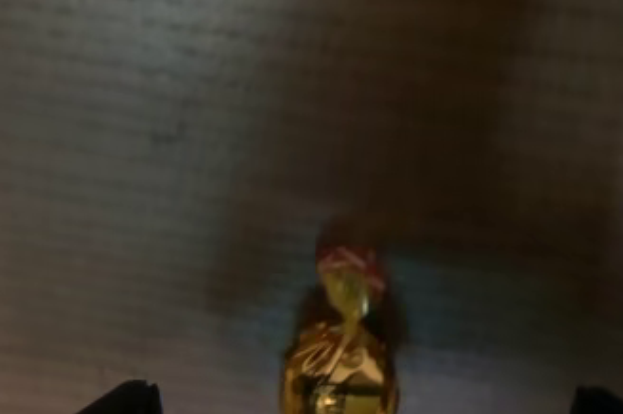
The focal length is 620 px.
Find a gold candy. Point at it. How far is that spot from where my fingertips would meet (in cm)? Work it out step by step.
Where the fingertips would meet: at (374, 387), depth ≈ 9.9 cm
Gold candy: at (335, 380), depth ≈ 10.6 cm
Ahead = object depth − fingertip depth = 10.6 − 9.9 = 0.7 cm
Right of the fingertips ≈ -0.7 cm
Down from the fingertips ≈ 0.1 cm
Total distance = √(ahead² + right² + down²) = √(0.7² + (-0.7)² + 0.1²) = 1.0 cm
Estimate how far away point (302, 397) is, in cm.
10.7
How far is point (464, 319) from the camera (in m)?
0.115
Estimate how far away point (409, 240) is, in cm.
11.1
